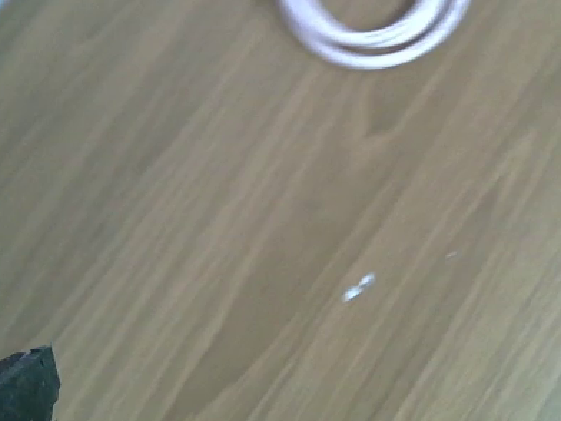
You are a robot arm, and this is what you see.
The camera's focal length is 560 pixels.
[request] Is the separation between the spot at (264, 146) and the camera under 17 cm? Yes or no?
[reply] No.
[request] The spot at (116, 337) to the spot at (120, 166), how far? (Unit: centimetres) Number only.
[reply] 8.8
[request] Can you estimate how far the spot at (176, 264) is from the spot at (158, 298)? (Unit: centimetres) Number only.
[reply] 1.9
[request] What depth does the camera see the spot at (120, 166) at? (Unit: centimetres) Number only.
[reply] 30.4
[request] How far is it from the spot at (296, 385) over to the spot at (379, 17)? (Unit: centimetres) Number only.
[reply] 19.8
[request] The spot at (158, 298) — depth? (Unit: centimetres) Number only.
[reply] 28.9
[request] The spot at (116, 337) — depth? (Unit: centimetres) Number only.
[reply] 28.9
